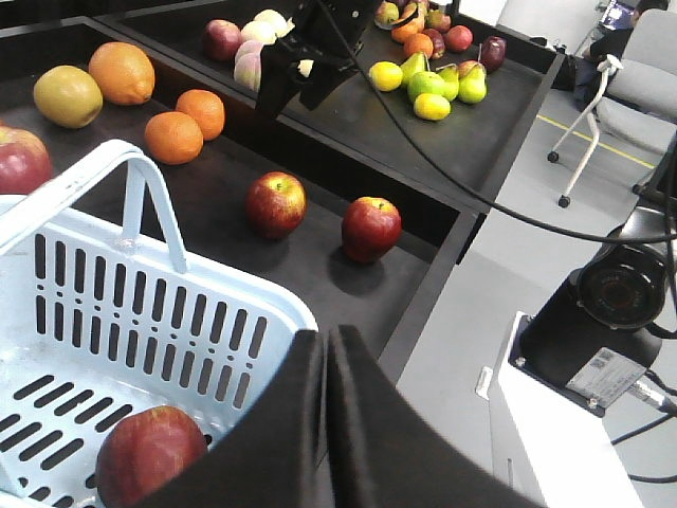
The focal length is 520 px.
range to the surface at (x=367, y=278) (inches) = 26.5
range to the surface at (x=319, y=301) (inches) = 24.5
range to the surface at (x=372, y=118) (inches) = 41.9
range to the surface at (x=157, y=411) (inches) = 15.5
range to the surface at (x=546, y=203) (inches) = 104.9
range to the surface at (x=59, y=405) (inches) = 17.6
